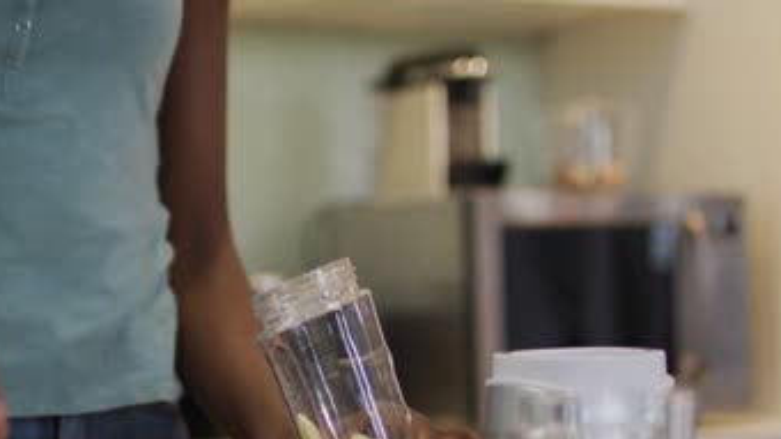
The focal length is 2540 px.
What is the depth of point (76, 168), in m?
1.638
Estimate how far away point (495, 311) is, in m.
3.022
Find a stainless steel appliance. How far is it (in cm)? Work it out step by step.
Pixel: (552, 286)
Edges: (313, 263), (745, 295)
Apparent size = √((745 − 313)² + (295 − 263)²) = 433 px
Physical size ≈ 53.4 cm
Depth = focal length × physical size ÷ apparent size = 2540 × 53.4 ÷ 433 = 313.2 cm
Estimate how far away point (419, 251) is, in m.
3.115
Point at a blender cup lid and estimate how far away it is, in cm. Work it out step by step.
Pixel: (584, 368)
Edges: (492, 368), (667, 368)
Apparent size = 667 − 492 = 175 px
Physical size ≈ 9.2 cm
Depth = focal length × physical size ÷ apparent size = 2540 × 9.2 ÷ 175 = 133.5 cm
